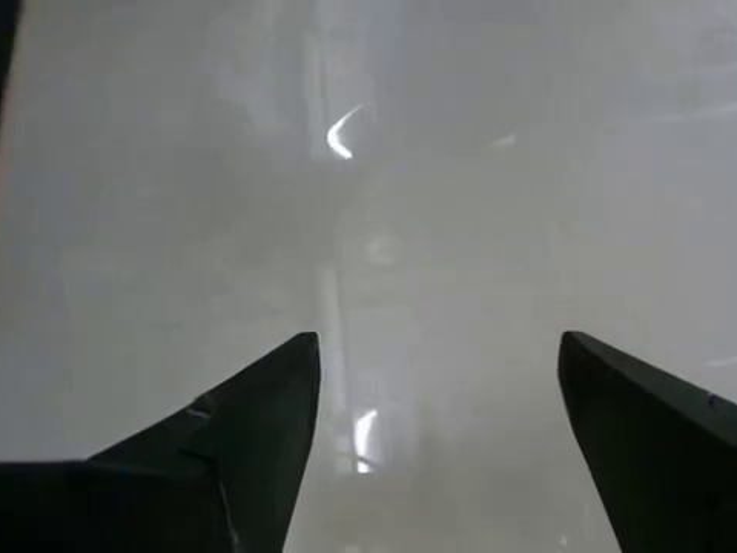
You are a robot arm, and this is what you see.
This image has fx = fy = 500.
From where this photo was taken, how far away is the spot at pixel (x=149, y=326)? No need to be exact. 29 centimetres
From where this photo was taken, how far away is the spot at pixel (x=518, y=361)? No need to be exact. 25 centimetres
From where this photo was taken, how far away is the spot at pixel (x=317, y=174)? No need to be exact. 31 centimetres
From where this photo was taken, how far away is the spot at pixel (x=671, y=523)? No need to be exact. 7 centimetres
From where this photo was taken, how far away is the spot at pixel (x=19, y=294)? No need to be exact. 30 centimetres
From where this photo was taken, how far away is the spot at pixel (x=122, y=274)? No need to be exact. 30 centimetres
